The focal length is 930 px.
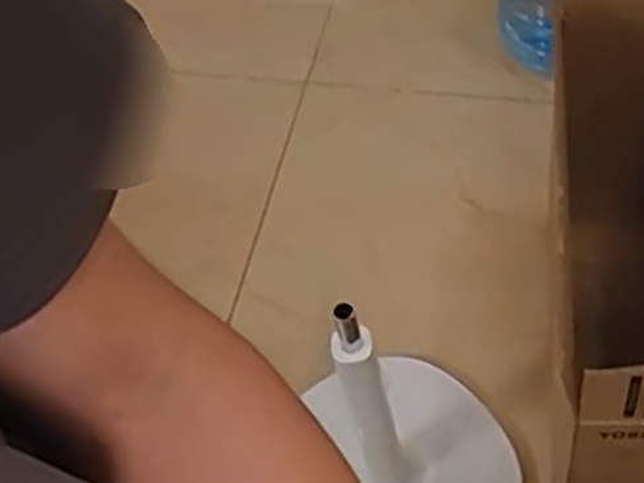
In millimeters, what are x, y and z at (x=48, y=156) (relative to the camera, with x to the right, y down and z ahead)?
(-86, -27, 326)

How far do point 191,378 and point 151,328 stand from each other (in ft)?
0.090

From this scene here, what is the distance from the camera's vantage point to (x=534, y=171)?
1.692 meters

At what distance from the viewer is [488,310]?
1.774 metres

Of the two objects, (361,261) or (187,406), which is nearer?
(187,406)

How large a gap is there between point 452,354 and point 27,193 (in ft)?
5.123

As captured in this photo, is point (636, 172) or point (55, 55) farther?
point (636, 172)

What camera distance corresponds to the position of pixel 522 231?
1682 mm

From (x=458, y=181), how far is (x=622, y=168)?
425 mm

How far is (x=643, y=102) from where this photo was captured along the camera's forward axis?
130.6cm

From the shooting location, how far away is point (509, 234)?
5.588ft

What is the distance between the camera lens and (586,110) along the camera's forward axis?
1.404 metres

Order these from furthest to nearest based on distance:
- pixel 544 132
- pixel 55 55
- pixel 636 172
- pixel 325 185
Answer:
1. pixel 325 185
2. pixel 544 132
3. pixel 636 172
4. pixel 55 55

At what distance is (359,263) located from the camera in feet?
6.231

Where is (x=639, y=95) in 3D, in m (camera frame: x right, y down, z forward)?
(0.462, -0.215, 1.308)

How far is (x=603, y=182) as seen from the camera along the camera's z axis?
1427 mm

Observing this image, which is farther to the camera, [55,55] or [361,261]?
[361,261]

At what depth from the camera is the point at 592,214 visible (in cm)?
145.6

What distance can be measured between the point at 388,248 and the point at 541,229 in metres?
0.333

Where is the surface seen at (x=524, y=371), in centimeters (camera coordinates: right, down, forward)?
(38.6, 24.9, 174.5)

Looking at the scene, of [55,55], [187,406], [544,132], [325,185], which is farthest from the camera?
[325,185]

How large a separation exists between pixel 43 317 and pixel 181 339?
57mm

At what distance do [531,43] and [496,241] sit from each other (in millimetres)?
390
